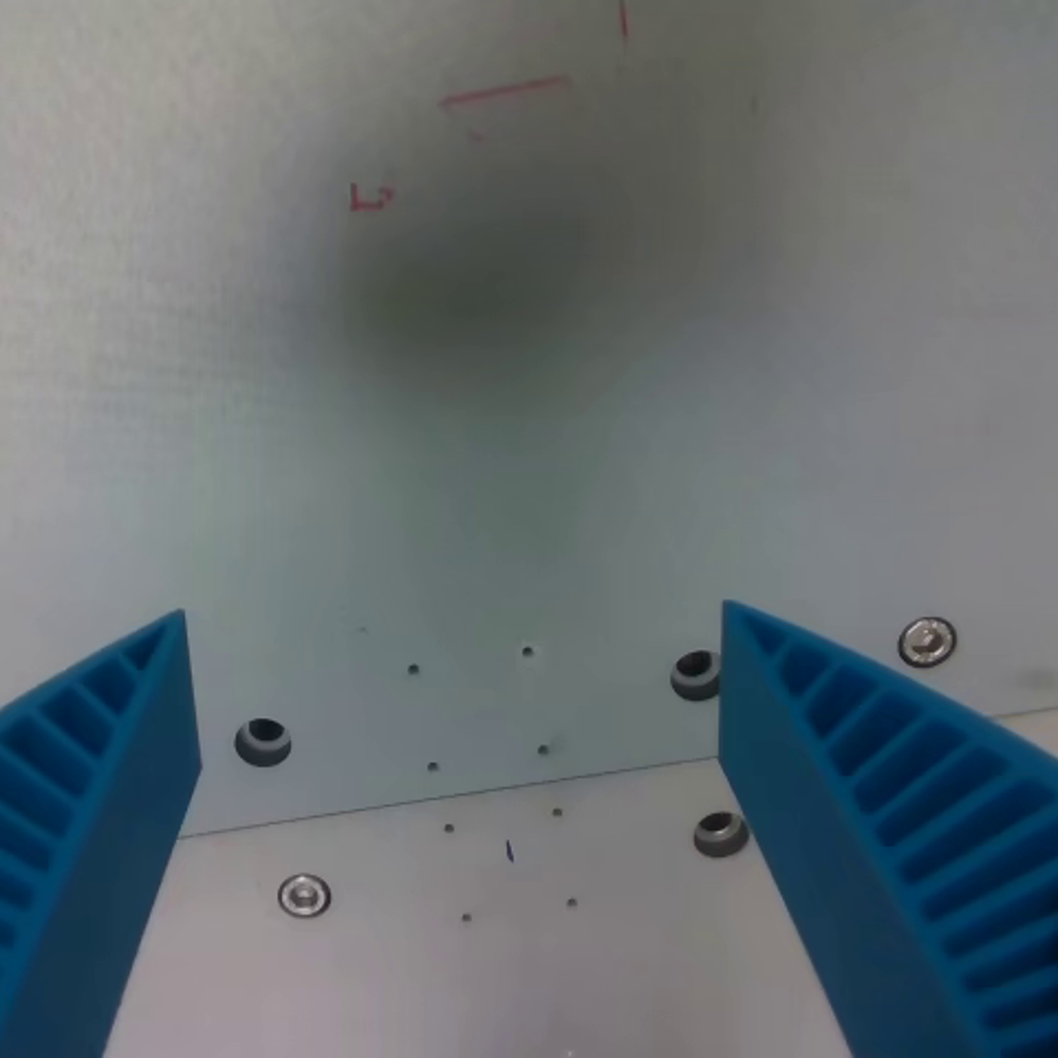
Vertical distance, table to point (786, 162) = 0.0 cm.
